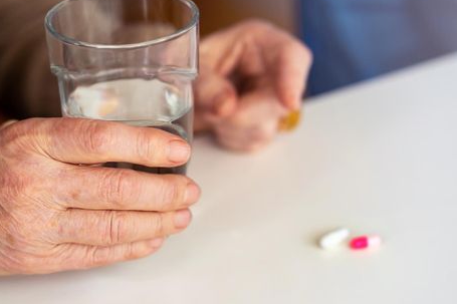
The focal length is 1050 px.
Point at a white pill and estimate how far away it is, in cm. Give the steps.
Position in the image: (333, 238)
Endpoints: (319, 246), (348, 231)
Size in pixels = sqrt((348 - 319)^2 + (246 - 231)^2) = 33 px
Actual size: about 1.8 cm
Depth = focal length * actual size / size in pixels = 1050 * 1.8 / 33 = 57.3 cm
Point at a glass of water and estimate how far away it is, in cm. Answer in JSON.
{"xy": [128, 59], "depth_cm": 54.2}
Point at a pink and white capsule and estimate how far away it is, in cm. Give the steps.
Position in the image: (365, 242)
Endpoints: (349, 244), (381, 240)
Size in pixels = sqrt((381 - 349)^2 + (244 - 240)^2) = 32 px
Actual size: about 1.8 cm
Depth = focal length * actual size / size in pixels = 1050 * 1.8 / 32 = 59.1 cm
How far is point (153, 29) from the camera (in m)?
0.596
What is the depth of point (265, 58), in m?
0.703
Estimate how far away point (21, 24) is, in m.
0.831
